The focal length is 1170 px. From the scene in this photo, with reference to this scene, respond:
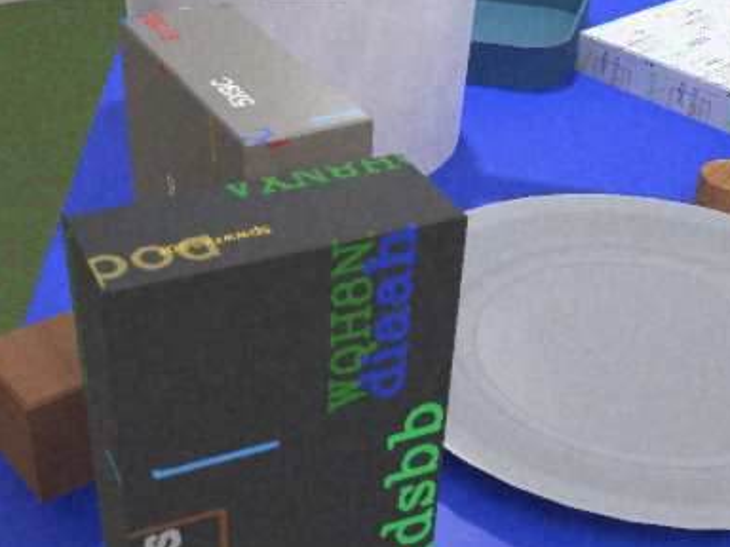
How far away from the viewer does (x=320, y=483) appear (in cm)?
30.1

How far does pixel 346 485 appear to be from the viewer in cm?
30.6

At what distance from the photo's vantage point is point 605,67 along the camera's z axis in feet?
2.613

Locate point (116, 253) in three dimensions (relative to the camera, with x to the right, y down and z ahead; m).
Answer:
(-0.055, -0.004, 0.256)

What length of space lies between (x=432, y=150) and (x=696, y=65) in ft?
0.651

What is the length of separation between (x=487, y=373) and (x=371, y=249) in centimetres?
25.6

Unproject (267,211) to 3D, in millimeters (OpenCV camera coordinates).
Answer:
(-23, -14, 274)

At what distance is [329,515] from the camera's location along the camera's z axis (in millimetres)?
309

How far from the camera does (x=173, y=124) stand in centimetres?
34.1

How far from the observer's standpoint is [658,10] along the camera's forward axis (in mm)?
842

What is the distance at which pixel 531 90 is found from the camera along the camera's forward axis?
2.581ft

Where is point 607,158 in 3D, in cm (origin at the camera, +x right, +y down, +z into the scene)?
(14.2, -6.7, 70.6)

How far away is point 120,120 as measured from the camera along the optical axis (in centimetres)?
72.9

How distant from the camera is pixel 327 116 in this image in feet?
1.018

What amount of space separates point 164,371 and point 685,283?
0.380 metres
